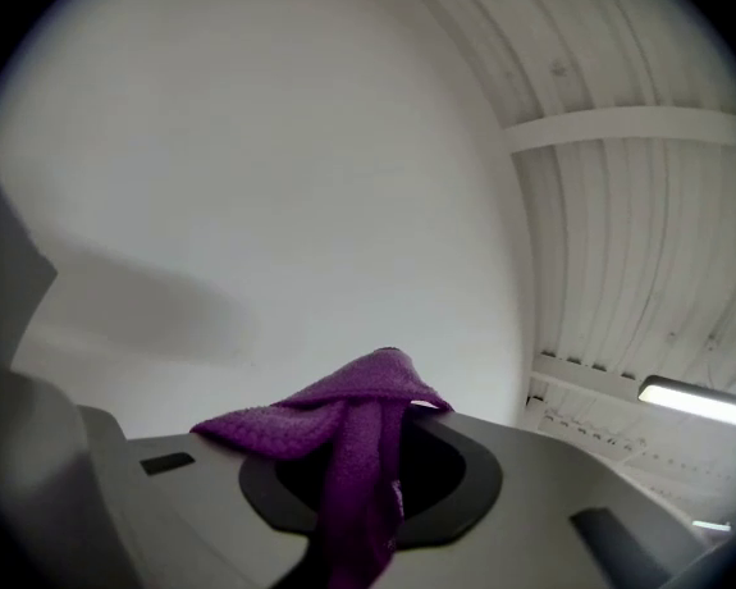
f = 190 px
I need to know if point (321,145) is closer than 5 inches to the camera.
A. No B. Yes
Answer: A
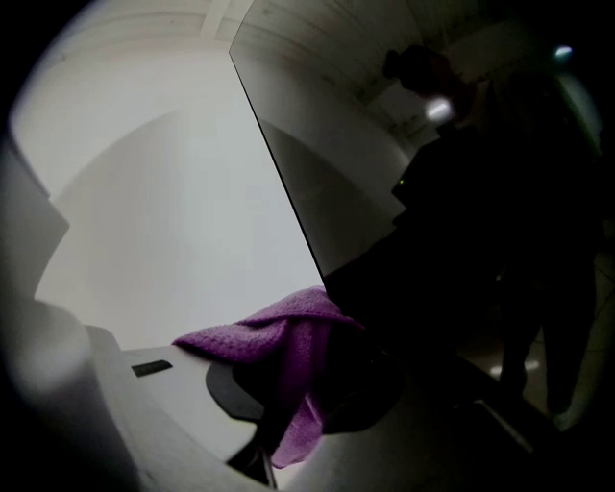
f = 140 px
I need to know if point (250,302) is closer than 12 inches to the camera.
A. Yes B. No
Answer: A
